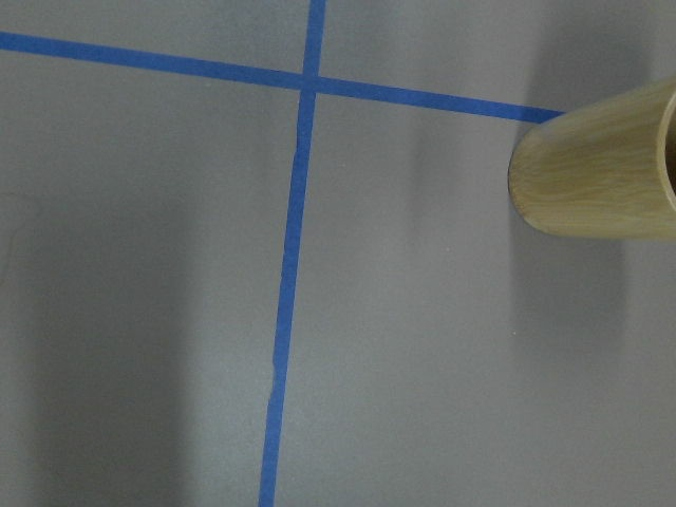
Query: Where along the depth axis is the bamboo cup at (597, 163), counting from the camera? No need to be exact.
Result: 9 inches
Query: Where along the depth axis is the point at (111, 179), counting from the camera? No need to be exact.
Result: 12 inches
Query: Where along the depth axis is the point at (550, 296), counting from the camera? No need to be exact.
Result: 13 inches
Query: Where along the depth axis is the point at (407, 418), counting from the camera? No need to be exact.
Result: 13 inches
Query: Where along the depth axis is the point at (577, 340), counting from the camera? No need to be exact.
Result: 14 inches
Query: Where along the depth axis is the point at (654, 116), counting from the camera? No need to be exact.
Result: 8 inches
